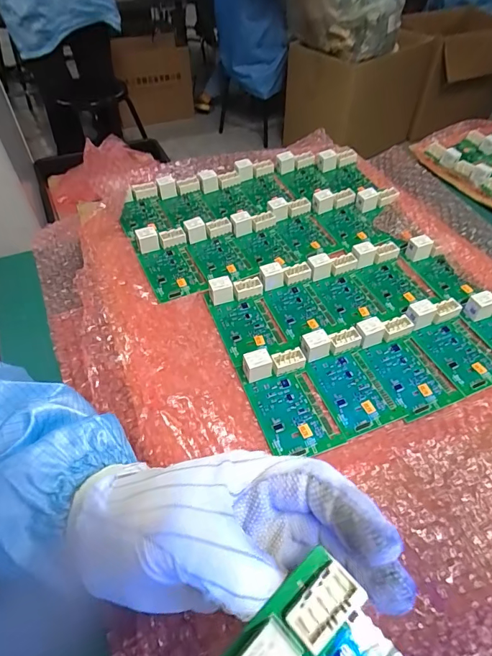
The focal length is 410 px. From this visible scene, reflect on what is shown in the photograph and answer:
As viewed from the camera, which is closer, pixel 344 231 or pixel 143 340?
pixel 143 340

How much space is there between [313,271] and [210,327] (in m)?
0.130

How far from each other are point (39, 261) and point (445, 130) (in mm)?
693

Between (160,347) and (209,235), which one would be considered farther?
(209,235)

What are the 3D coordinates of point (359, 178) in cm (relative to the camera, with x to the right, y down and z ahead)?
(15.8, -21.0, 56.7)

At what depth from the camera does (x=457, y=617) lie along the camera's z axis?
25.4 centimetres

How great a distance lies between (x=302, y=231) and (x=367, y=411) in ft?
0.830

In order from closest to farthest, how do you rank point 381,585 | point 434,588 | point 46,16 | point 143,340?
point 381,585 → point 434,588 → point 143,340 → point 46,16

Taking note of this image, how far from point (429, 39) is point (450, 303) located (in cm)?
231.3

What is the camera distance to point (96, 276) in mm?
395

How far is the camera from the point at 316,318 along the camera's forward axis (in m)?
0.409

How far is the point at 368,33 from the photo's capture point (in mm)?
1779

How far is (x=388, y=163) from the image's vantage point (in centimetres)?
62.4

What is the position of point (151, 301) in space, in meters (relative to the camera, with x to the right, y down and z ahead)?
(-0.098, -0.027, 0.419)

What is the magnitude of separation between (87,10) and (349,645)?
215.8 cm

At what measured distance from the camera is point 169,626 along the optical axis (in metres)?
0.237

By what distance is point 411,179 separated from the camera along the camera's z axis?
0.588m

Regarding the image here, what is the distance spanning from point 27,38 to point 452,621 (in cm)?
235.2

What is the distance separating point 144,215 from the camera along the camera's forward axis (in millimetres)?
512

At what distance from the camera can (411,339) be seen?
1.300ft

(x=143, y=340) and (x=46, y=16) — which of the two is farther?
(x=46, y=16)

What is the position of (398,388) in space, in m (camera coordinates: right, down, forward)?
(0.135, 0.054, 0.359)

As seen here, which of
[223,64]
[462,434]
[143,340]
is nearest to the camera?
[462,434]
